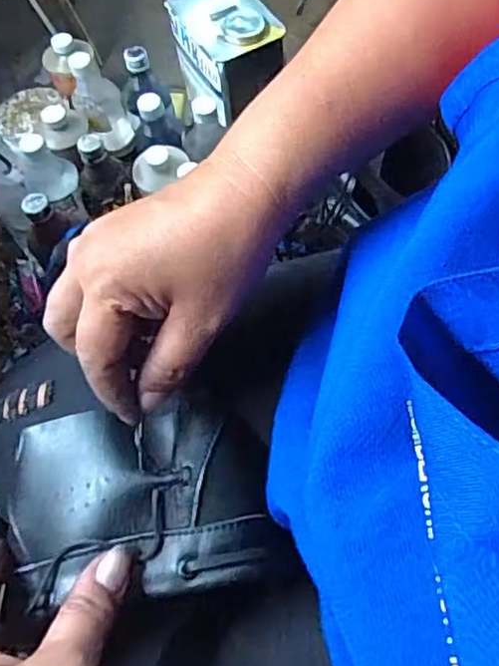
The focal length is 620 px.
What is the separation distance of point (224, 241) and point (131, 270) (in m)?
0.040

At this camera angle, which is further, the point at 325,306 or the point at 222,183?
the point at 325,306

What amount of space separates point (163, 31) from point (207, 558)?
3.477ft

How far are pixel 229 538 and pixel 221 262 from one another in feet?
0.414

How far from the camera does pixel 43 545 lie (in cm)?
31.2

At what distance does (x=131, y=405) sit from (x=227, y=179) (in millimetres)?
111

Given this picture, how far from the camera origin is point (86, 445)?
1.042 feet

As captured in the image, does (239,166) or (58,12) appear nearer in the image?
(239,166)

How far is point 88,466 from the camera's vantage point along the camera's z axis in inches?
12.30

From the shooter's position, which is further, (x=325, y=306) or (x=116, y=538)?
(x=325, y=306)

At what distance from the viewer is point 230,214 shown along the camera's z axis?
0.262 m

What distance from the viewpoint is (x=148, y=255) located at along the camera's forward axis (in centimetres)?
25.7

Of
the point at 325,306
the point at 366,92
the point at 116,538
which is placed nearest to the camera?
the point at 366,92

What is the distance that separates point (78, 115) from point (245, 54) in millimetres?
249

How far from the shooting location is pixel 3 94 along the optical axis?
1009mm

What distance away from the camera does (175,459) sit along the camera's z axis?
12.36 inches

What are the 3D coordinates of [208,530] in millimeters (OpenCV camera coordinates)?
(-17, 86, 303)

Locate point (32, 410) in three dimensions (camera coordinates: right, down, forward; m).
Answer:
(-0.113, 0.037, 0.351)

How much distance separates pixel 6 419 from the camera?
0.356 m

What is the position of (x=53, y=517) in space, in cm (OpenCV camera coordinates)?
(-8.8, 8.1, 31.2)

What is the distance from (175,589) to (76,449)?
0.079m

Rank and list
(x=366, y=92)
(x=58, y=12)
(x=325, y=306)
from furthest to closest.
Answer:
(x=58, y=12) > (x=325, y=306) > (x=366, y=92)

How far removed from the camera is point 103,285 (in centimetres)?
26.0
